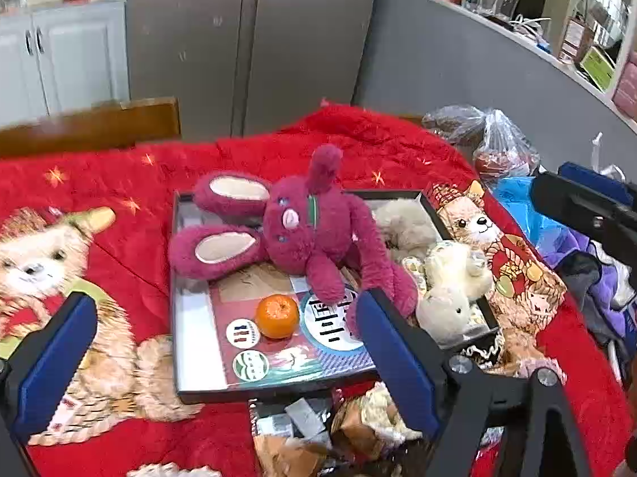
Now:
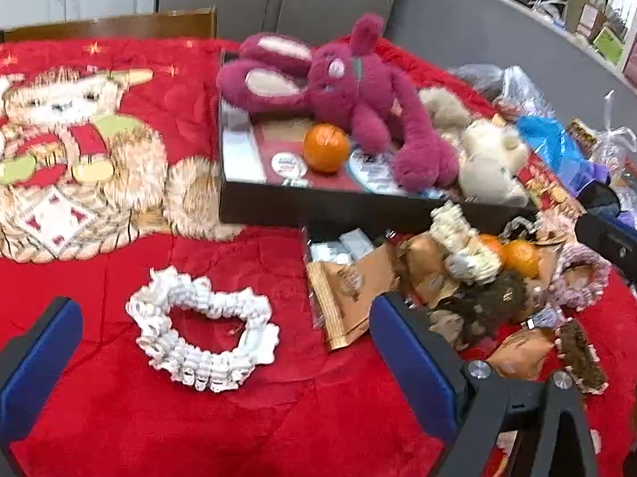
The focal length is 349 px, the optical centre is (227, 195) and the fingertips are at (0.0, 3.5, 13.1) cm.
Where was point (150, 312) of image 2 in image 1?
out of view
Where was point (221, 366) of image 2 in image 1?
out of view
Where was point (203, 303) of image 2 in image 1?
out of view
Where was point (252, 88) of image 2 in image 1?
[203, 260]
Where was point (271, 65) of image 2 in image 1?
[224, 214]
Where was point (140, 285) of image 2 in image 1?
out of view
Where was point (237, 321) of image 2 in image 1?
out of view
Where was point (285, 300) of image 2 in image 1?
[236, 468]
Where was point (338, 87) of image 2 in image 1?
[292, 239]
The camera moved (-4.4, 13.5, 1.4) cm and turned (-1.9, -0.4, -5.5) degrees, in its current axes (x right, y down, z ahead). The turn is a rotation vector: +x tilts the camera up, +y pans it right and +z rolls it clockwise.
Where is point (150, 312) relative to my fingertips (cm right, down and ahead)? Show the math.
Match in image 1: out of view, so can't triangulate
Depth ≈ 14.3 cm
Right of the camera ≈ -3.4 cm
Down from the camera ≈ 5.1 cm
From the fingertips = (right, down, depth) - fingertips = (-3.4, 5.1, 14.3) - (0.0, 3.5, 13.1) = (-3.4, 1.6, 1.2) cm
If I closed now, would that point be between the fingertips? no
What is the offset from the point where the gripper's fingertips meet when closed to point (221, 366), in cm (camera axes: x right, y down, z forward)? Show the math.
Match in image 1: out of view, so can't triangulate
Depth ≈ 14.8 cm
Right of the camera ≈ -0.3 cm
Down from the camera ≈ 7.9 cm
From the fingertips = (right, down, depth) - fingertips = (-0.3, 7.9, 14.8) - (0.0, 3.5, 13.1) = (-0.3, 4.4, 1.7) cm
If I closed now, would that point be between the fingertips? no
